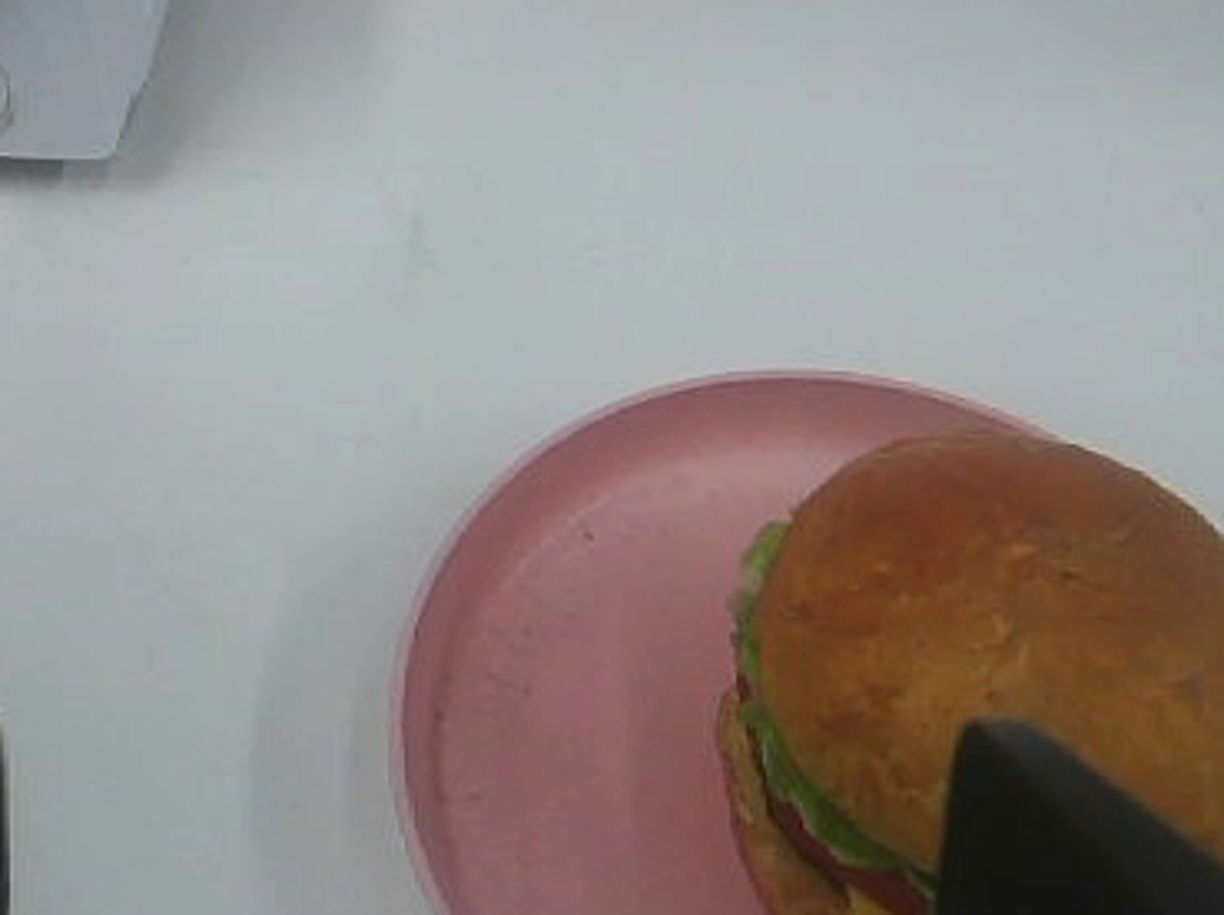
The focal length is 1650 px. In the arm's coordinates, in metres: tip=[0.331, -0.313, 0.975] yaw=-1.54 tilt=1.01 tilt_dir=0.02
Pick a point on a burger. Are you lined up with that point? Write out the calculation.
Burger: at (1020, 661)
Where the gripper would land if it went straight down: below the picture
Error right in the picture: about 0.096 m
Error up in the picture: about 0.086 m
Picture right, in the arm's axes = (cos(yaw), sin(yaw)) = (cos(-1.54), sin(-1.54)) = (0.031, -1.000)
Picture up, in the arm's axes = (-sin(yaw), cos(yaw)) = (1.000, 0.031)
Move = error right * picture right + error up * picture up = 0.096 * (0.031, -1.000) + 0.086 * (1.000, 0.031) = (0.089, -0.093) m
Target = tip + move = (0.331, -0.313) + (0.089, -0.093) = (0.420, -0.406) m
Distance to move = sqrt(0.089^2 + (-0.093)^2) = 0.129 m
Lined up (within 0.02 m)? 0.129 >= 0.02, so no
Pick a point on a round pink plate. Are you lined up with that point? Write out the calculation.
Round pink plate: at (552, 721)
Where the gripper would land if it went straight down: below the picture
Error right in the picture: about 0.026 m
Error up in the picture: about 0.128 m
Picture right, in the arm's axes = (cos(yaw), sin(yaw)) = (cos(-1.54), sin(-1.54)) = (0.031, -1.000)
Picture up, in the arm's axes = (-sin(yaw), cos(yaw)) = (1.000, 0.031)
Move = error right * picture right + error up * picture up = 0.026 * (0.031, -1.000) + 0.128 * (1.000, 0.031) = (0.129, -0.022) m
Target = tip + move = (0.331, -0.313) + (0.129, -0.022) = (0.460, -0.335) m
Distance to move = sqrt(0.129^2 + (-0.022)^2) = 0.131 m
Lined up (within 0.02 m)? 0.131 >= 0.02, so no
